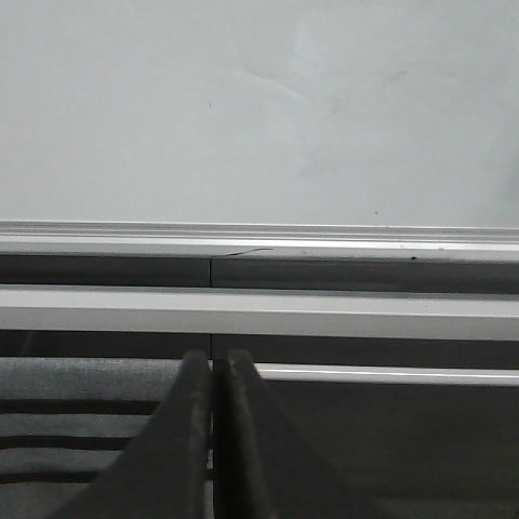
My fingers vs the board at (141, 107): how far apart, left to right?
Maybe 3.1 centimeters to the left.
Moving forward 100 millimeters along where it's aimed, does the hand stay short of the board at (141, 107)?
yes
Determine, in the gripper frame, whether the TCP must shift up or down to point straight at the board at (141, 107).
The gripper should go up.
